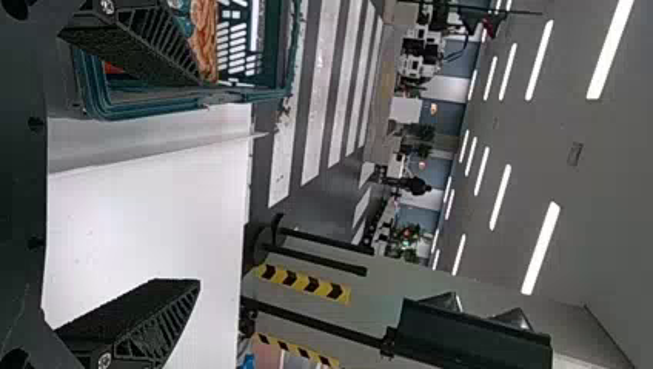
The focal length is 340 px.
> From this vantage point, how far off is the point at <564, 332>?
242.0 cm
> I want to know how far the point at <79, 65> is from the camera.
18.9 cm
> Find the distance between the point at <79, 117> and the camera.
19.9 cm
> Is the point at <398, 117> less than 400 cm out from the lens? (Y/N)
N
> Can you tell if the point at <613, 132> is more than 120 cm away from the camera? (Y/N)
Y
